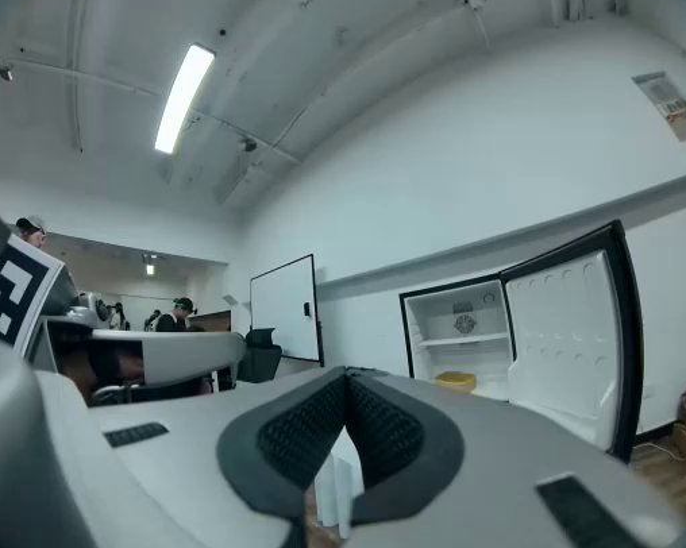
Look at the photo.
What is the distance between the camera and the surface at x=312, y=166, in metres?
2.18 m
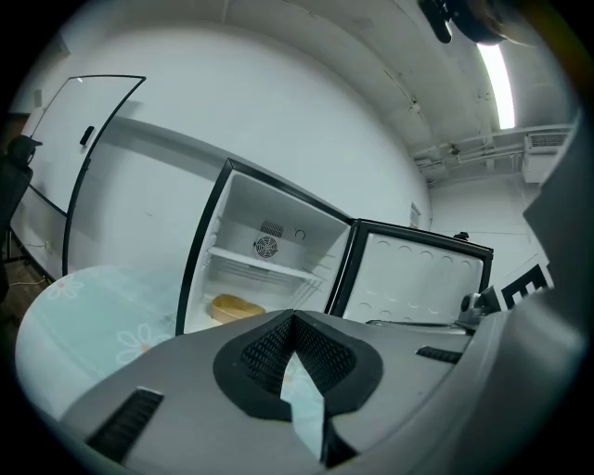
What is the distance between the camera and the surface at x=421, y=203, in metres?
1.90 m
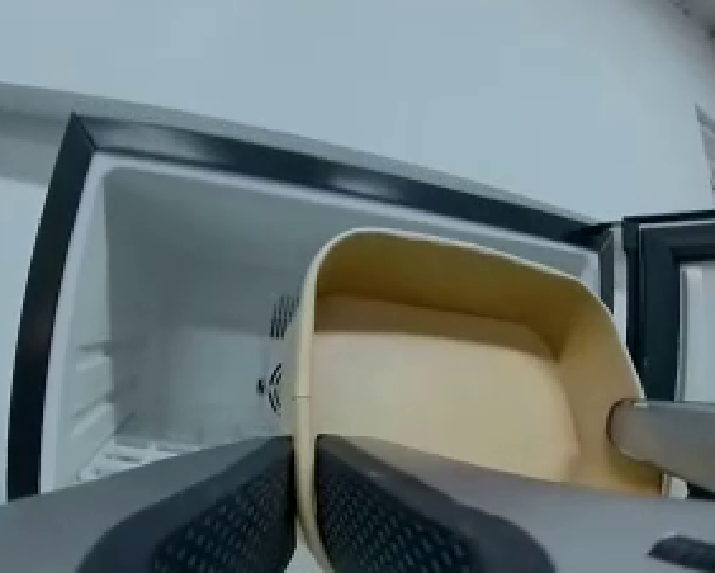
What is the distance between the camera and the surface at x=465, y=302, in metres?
0.18 m
